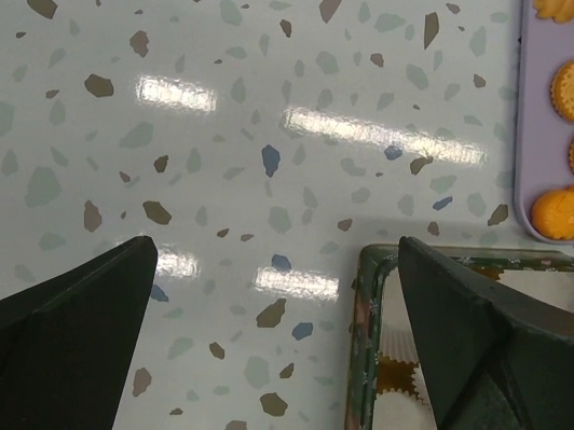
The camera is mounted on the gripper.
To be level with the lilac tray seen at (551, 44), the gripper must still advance 19.6 cm.
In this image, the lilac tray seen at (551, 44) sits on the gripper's right.
